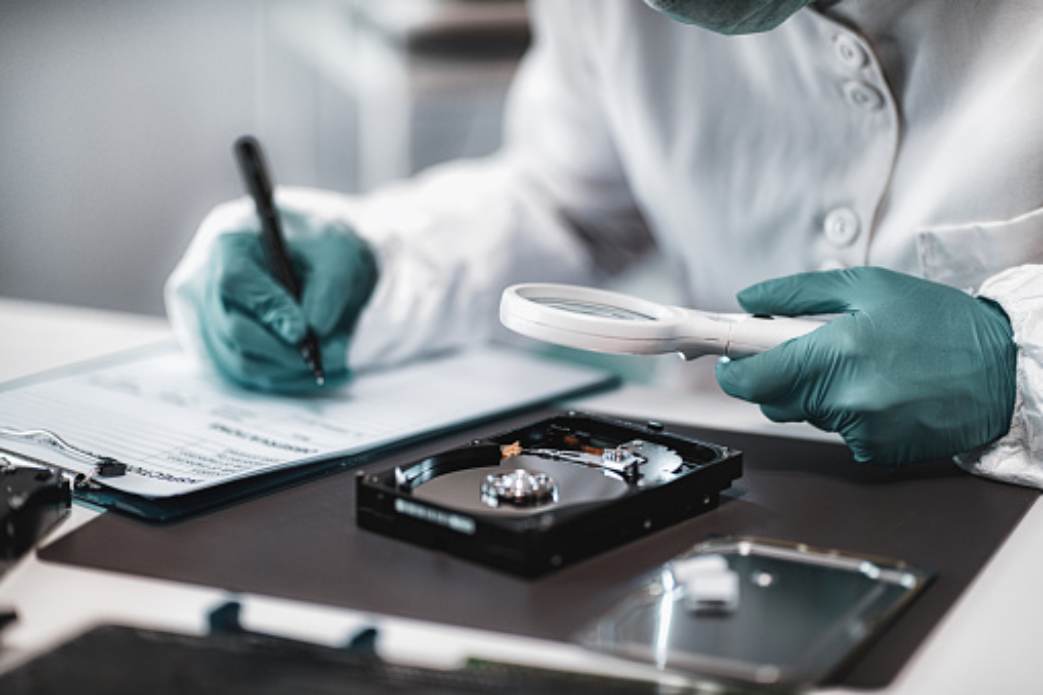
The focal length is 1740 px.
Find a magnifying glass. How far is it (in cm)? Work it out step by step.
Pixel: (640, 324)
Opposite edges: (501, 308), (820, 324)
Size in the image = √((820 - 501)² + (324 - 308)²) = 319 px
Actual size ≈ 14.0 cm
Depth = focal length × actual size / size in the image = 1740 × 14.0 / 319 = 76.4 cm
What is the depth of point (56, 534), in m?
0.713
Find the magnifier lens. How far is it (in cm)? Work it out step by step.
Pixel: (593, 308)
Opposite edges: (529, 298), (654, 318)
Size in the image = √((654 - 529)² + (318 - 298)²) = 127 px
Actual size ≈ 5.6 cm
Depth = focal length × actual size / size in the image = 1740 × 5.6 / 127 = 76.7 cm
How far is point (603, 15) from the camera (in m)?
1.103
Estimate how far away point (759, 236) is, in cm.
107.3
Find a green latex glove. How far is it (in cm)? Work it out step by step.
Pixel: (884, 363)
Opposite edges: (718, 363), (1015, 386)
Size in the image = √((1015 - 718)² + (386 - 363)²) = 298 px
Actual size ≈ 13.5 cm
Depth = focal length × actual size / size in the image = 1740 × 13.5 / 298 = 78.8 cm
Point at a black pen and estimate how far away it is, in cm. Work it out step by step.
Pixel: (275, 236)
Opposite edges: (242, 136), (320, 384)
Size in the image = √((320 - 242)² + (384 - 136)²) = 260 px
Actual size ≈ 14.6 cm
Depth = focal length × actual size / size in the image = 1740 × 14.6 / 260 = 97.7 cm
